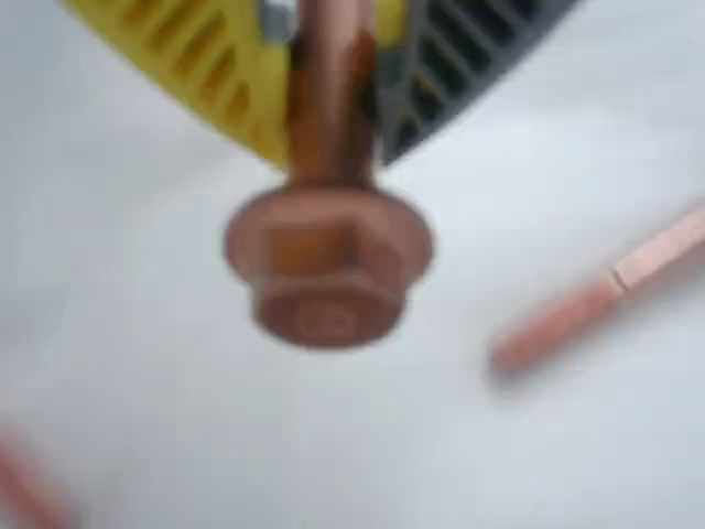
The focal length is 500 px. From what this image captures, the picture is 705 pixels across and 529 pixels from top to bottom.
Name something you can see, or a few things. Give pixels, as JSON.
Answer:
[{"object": "copper bolt", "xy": [328, 266]}, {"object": "white mat", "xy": [144, 419]}]

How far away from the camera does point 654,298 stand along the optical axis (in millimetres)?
212
